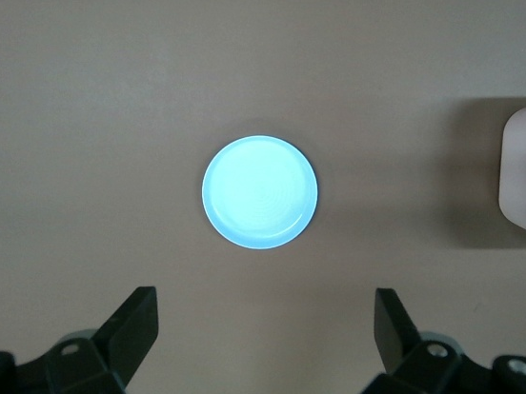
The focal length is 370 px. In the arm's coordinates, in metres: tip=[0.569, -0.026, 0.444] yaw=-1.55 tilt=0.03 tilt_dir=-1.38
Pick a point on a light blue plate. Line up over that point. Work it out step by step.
Light blue plate: at (259, 193)
Where the gripper would land: (274, 185)
Gap right in the image: about -0.025 m
Gap up in the image: about -0.013 m
Image right, in the arm's axes = (cos(yaw), sin(yaw)) = (cos(-1.55), sin(-1.55)) = (0.021, -1.000)
Image up, in the arm's axes = (-sin(yaw), cos(yaw)) = (1.000, 0.021)
Move = gap right * image right + gap up * image up = -0.025 * (0.021, -1.000) + (-0.013) * (1.000, 0.021) = (-0.014, 0.025) m
New position = tip + move = (0.569, -0.026) + (-0.014, 0.025) = (0.555, -0.001) m
Length of the move = sqrt((-0.014)^2 + 0.025^2) = 0.029 m
Lined up to begin with (within 0.02 m)? 0.029 >= 0.02, so no
